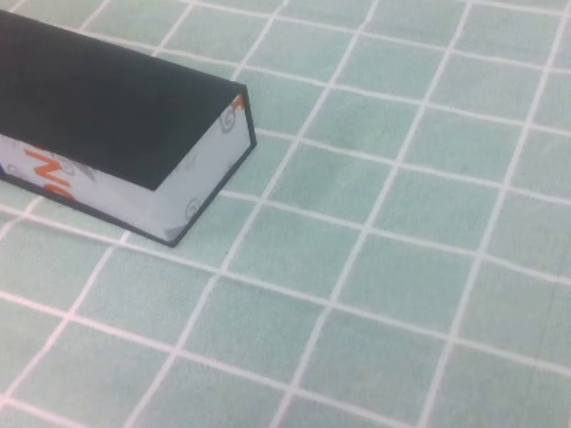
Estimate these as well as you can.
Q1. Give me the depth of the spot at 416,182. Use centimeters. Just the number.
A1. 37.5

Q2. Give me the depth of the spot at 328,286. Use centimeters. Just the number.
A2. 34.3

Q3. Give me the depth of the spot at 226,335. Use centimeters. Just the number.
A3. 33.4

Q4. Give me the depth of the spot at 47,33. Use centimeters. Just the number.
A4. 40.0

